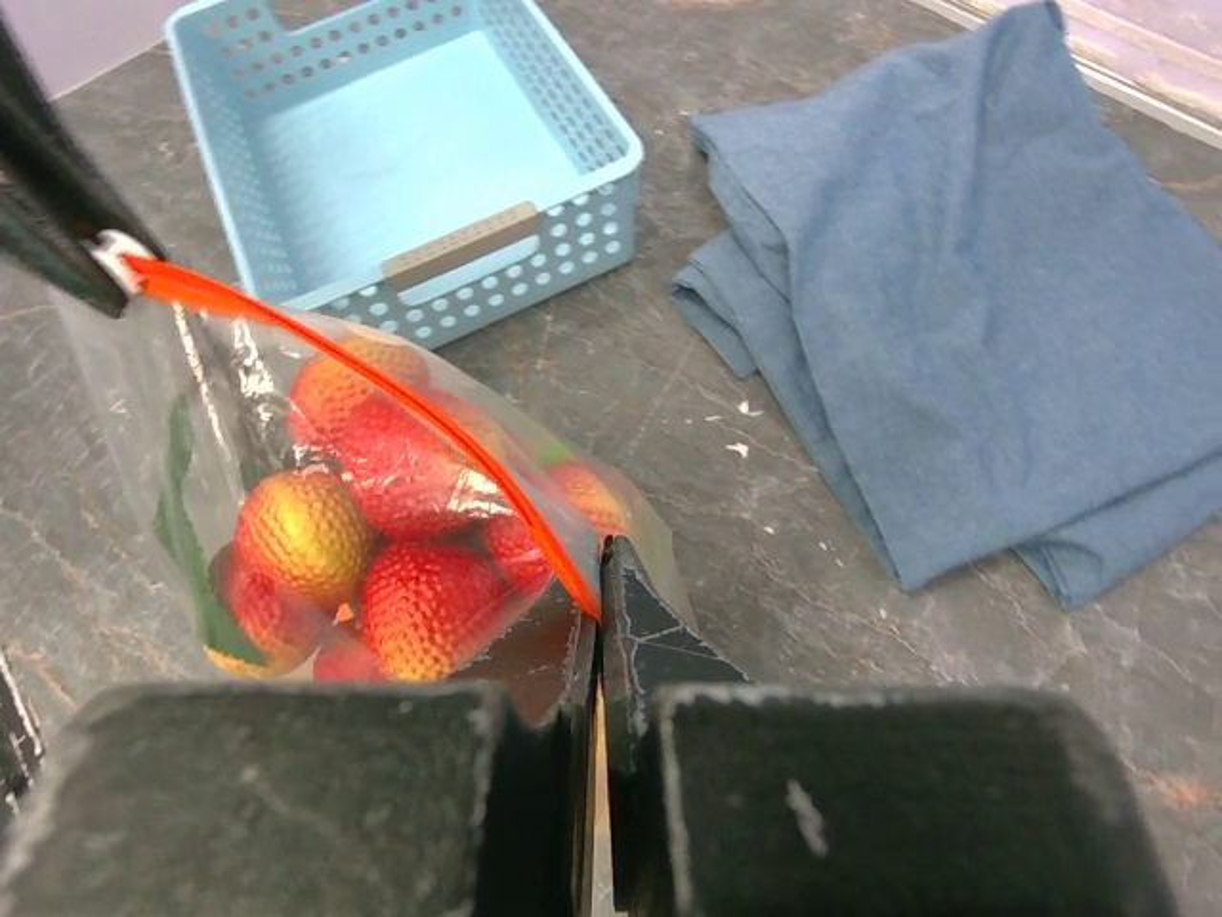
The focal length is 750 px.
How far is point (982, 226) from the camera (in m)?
0.40
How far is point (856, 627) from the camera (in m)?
0.34
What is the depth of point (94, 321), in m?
0.20
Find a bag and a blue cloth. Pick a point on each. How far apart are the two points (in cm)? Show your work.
Bag: pixel (358, 514), depth: about 17.9 cm
Blue cloth: pixel (961, 285), depth: about 38.4 cm
Difference across the image: about 26.4 cm
Depth difference = 38.4 - 17.9 = 20.5 cm
Straight-line distance = sqrt(difference across the image^2 + depth difference^2) = sqrt(26.4^2 + 20.5^2) = 33.4 cm
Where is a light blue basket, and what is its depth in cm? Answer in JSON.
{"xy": [422, 167], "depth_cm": 50.0}
